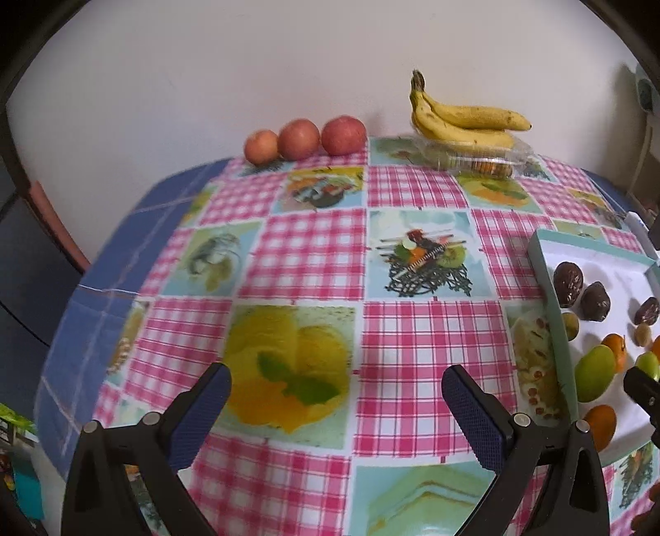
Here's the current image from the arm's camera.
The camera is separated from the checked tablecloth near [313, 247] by 260 mm.
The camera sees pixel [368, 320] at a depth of 202 mm.
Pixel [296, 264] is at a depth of 250 mm.
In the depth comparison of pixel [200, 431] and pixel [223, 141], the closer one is pixel [200, 431].
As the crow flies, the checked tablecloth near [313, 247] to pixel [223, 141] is 421 mm.
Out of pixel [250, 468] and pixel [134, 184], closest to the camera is pixel [250, 468].
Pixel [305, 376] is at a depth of 181 mm.
